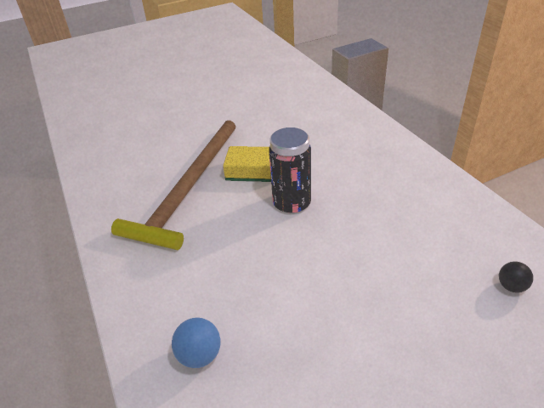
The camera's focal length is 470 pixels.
**For this image, determine the depth of the hammer located at [173, 200].**
29.9 inches.

**Which is at a greater distance from the camera, the jar located at [291, 169] or the ball located at [195, 342]?**
The jar.

**Estimate the camera's range to the spot at pixel [314, 212].**
29.5 inches.

**I'd like the distance from the camera to the spot at pixel [283, 192].**
28.4 inches.

**Estimate depth: the spot at pixel [253, 177].**
31.9 inches.

**Looking at this photo, is the spot at pixel [107, 76] or the spot at pixel [513, 268] farther from where the picture was taken?**
The spot at pixel [107, 76].

**Tell me the distance from the viewpoint to the spot at pixel [121, 185].**
32.7 inches.

**Along the viewing direction, how far away is the spot at pixel [227, 168]?**
31.7 inches.

